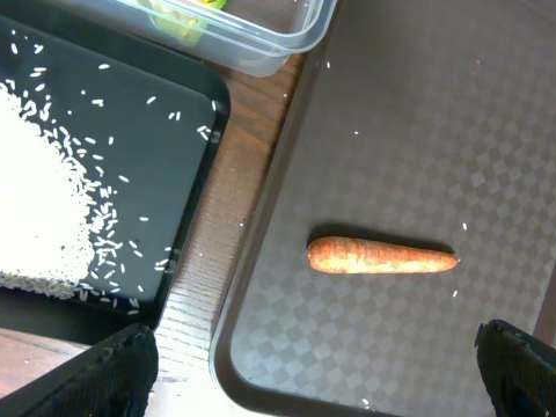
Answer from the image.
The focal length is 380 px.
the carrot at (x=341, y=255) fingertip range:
18.8 centimeters
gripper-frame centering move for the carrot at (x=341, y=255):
right by 2.0 centimeters and down by 8.3 centimeters
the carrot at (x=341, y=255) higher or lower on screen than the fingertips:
higher
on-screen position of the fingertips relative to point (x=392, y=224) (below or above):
below
